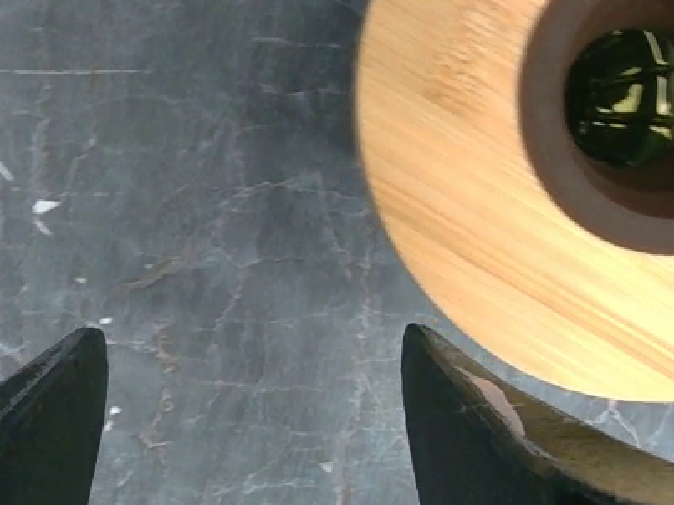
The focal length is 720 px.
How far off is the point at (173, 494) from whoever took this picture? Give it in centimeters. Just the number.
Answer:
24.5
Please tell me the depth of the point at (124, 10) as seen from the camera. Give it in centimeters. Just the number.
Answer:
21.8
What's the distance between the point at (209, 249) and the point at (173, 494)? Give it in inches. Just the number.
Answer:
3.4
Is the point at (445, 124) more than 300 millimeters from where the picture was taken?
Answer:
Nope.
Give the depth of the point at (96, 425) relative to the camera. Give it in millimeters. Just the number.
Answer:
134
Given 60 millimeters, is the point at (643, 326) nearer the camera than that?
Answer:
Nope.
